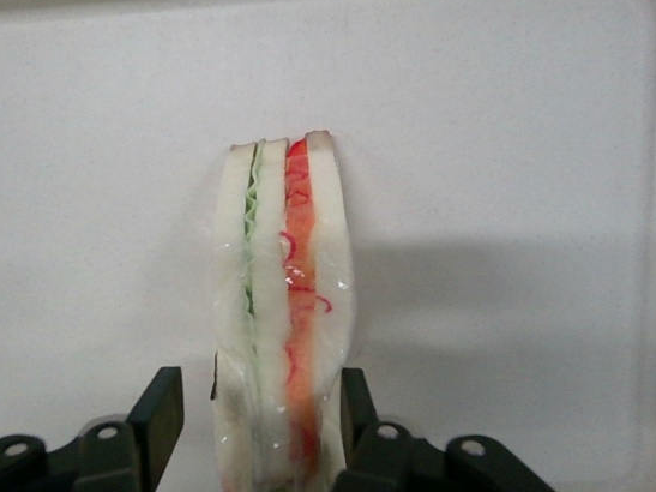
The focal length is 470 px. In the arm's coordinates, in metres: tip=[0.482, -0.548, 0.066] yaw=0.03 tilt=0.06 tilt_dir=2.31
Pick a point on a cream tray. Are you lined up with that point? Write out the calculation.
Cream tray: at (511, 125)
Where the gripper would land: (263, 388)
Gap right in the image ~ 0.107 m
Gap up in the image ~ 0.097 m
Image right, in the arm's axes = (cos(yaw), sin(yaw)) = (cos(0.03), sin(0.03)) = (1.000, 0.030)
Image up, in the arm's axes = (-sin(yaw), cos(yaw)) = (-0.030, 1.000)
Move = gap right * image right + gap up * image up = 0.107 * (1.000, 0.030) + 0.097 * (-0.030, 1.000) = (0.104, 0.100) m
Goal = tip + move = (0.482, -0.548) + (0.104, 0.100) = (0.586, -0.448) m
Distance to move = sqrt(0.104**2 + 0.100**2) = 0.144 m
Lined up (within 0.02 m)? 0.144 >= 0.02, so no
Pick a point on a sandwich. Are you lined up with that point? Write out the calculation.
Sandwich: at (283, 305)
Where the gripper would land: (263, 388)
Gap right in the image ~ 0.008 m
Gap up in the image ~ 0.030 m
Image right, in the arm's axes = (cos(yaw), sin(yaw)) = (cos(0.03), sin(0.03)) = (1.000, 0.030)
Image up, in the arm's axes = (-sin(yaw), cos(yaw)) = (-0.030, 1.000)
Move = gap right * image right + gap up * image up = 0.008 * (1.000, 0.030) + 0.030 * (-0.030, 1.000) = (0.007, 0.030) m
Goal = tip + move = (0.482, -0.548) + (0.007, 0.030) = (0.489, -0.518) m
Distance to move = sqrt(0.007**2 + 0.030**2) = 0.031 m
Lined up (within 0.02 m)? 0.031 >= 0.02, so no
